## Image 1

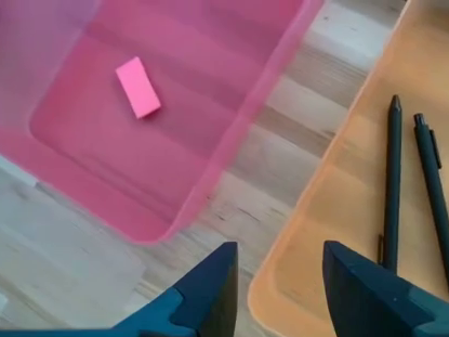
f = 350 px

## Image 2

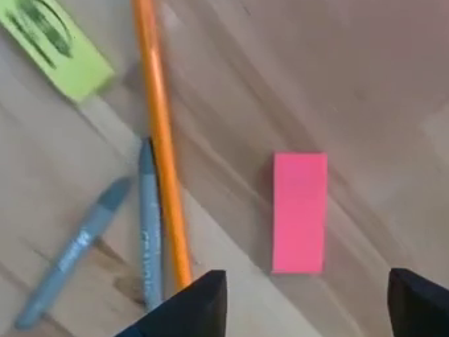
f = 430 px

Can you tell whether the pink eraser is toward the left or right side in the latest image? right
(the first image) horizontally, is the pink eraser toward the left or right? left
